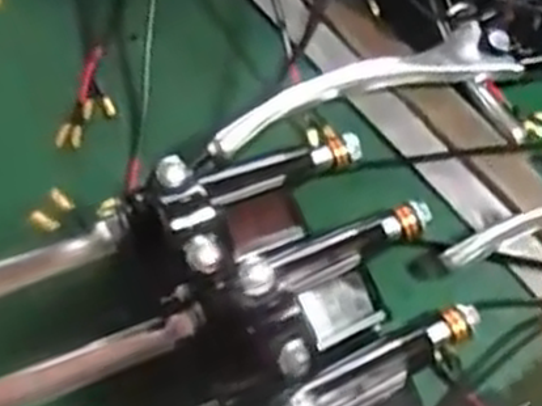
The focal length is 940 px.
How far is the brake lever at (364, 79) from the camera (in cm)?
41.6
